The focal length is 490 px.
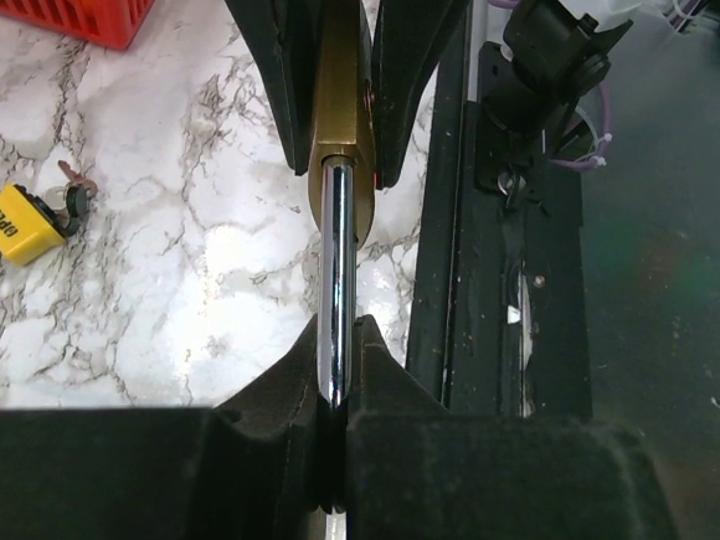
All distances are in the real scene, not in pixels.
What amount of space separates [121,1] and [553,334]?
44.2cm

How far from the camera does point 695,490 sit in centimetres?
38.7

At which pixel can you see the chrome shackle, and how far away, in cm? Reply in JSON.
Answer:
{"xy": [338, 272], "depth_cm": 9.9}

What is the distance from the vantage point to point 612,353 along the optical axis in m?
0.419

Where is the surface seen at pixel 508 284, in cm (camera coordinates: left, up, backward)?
(-13.0, -1.3, -42.5)

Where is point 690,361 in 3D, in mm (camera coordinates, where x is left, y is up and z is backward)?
(-301, -84, -436)

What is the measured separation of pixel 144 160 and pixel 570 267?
1.251ft

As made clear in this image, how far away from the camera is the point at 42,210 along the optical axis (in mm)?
332

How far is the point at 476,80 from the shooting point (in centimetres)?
51.8

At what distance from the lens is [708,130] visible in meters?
0.572

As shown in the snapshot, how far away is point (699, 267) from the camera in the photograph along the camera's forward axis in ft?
1.585

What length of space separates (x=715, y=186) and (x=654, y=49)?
0.681 feet

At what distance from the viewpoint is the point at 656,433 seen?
1.309 feet

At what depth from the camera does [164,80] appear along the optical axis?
0.426m

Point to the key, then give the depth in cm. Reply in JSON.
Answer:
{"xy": [75, 198], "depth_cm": 34.2}

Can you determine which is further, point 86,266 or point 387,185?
point 86,266

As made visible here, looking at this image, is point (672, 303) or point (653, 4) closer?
point (672, 303)

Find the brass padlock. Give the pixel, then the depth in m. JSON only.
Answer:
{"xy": [343, 85], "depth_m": 0.107}

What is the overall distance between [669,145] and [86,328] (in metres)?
0.609

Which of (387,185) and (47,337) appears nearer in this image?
(387,185)
